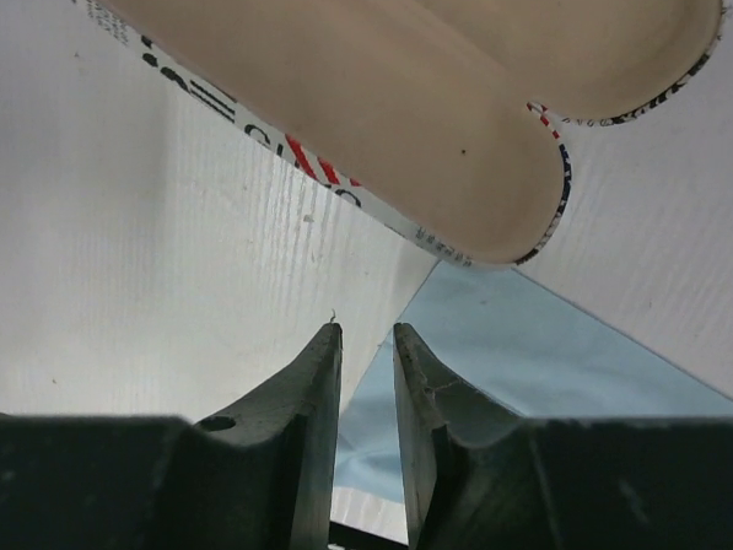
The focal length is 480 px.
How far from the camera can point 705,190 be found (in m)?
0.155

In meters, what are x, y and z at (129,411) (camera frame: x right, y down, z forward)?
(-0.119, 0.069, 0.240)

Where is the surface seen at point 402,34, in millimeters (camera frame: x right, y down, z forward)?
(11, -77, 153)

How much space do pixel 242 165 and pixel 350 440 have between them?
129 millimetres

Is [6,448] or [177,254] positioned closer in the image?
[6,448]

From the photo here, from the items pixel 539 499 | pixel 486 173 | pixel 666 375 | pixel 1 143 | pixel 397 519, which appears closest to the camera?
pixel 539 499

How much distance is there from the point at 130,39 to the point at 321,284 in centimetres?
10.4

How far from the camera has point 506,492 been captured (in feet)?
0.130

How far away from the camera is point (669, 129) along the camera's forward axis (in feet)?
0.494

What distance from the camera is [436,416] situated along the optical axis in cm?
7.7

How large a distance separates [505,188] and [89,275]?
183 millimetres

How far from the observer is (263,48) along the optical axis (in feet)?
0.436

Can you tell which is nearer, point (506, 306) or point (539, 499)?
point (539, 499)

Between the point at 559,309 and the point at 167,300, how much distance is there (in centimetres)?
16.3

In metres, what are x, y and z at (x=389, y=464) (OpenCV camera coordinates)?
(0.011, 0.087, 0.219)

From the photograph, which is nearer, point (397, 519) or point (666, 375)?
point (666, 375)

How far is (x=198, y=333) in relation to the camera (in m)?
0.214

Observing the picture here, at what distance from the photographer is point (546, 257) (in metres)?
0.172

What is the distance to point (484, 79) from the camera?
15.3cm

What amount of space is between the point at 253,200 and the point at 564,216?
0.115m

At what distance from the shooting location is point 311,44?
5.61 inches

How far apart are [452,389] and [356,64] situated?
0.347 feet

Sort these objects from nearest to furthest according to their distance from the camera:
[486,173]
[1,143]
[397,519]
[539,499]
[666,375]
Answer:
[539,499] → [486,173] → [666,375] → [1,143] → [397,519]
